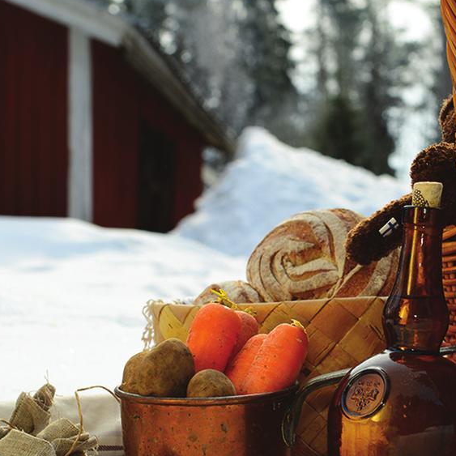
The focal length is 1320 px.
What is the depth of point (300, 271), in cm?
113.1
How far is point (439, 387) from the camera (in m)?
0.841
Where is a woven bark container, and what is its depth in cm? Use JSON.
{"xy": [365, 338], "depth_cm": 105.6}
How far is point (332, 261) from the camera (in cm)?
113.3
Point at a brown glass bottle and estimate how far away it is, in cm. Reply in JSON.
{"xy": [406, 413], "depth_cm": 83.6}
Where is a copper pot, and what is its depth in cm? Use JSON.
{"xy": [216, 449], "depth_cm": 91.0}
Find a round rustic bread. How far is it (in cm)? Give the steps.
Pixel: (315, 261)
Opposite edges: (250, 257), (394, 264)
Apparent size = √((394 - 250)² + (264 - 257)²) = 144 px
Actual size ≈ 12.5 cm
Distance = focal length × actual size / apparent size = 1320 × 12.5 / 144 = 114.6 cm
